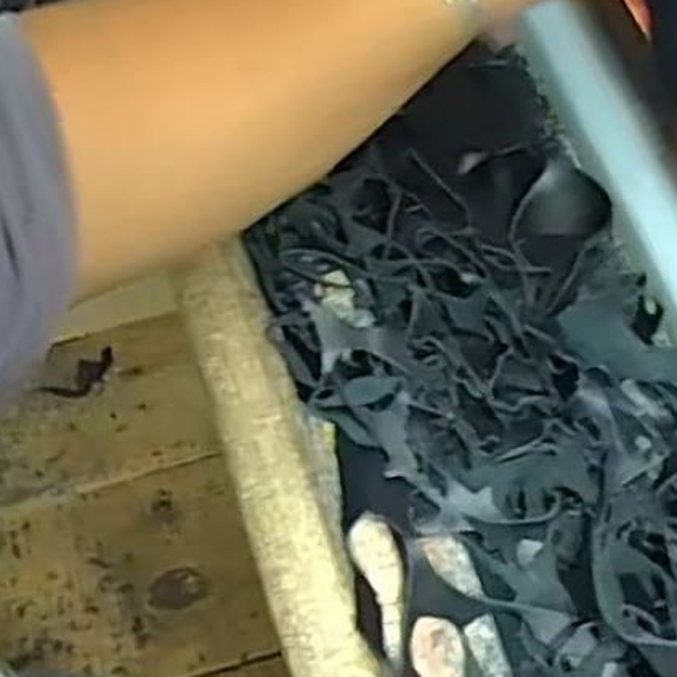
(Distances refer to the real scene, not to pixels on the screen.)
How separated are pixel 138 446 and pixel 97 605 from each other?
0.696 ft

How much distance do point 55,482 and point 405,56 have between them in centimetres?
115.0

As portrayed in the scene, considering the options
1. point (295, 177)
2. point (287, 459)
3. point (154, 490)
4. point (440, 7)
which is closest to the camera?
point (440, 7)

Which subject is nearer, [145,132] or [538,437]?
[145,132]

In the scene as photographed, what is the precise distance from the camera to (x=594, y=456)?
0.499 metres

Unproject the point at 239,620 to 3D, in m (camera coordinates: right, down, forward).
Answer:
(-0.123, 0.353, 1.326)

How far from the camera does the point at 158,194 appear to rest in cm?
37.0

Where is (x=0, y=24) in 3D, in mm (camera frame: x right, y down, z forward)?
(-107, -100, 335)

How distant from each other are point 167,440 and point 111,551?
16.5cm

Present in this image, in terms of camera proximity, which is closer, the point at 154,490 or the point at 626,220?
the point at 626,220

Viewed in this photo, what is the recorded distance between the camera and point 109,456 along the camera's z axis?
140.9 cm

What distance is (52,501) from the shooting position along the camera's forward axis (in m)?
1.364

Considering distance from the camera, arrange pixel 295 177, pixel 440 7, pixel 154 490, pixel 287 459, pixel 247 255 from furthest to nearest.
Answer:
pixel 154 490 > pixel 247 255 > pixel 287 459 > pixel 295 177 > pixel 440 7

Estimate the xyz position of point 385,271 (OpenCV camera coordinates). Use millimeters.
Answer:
(24, -33, 520)

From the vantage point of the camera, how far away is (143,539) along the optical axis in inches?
53.50

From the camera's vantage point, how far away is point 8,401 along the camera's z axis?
138.9 cm

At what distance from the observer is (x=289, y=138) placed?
0.356 metres

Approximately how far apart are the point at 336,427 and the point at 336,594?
90mm

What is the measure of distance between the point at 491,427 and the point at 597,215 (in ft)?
0.462

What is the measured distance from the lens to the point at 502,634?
465 mm

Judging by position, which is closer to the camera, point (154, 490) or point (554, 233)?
point (554, 233)

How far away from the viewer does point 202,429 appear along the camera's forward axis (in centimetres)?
144.3
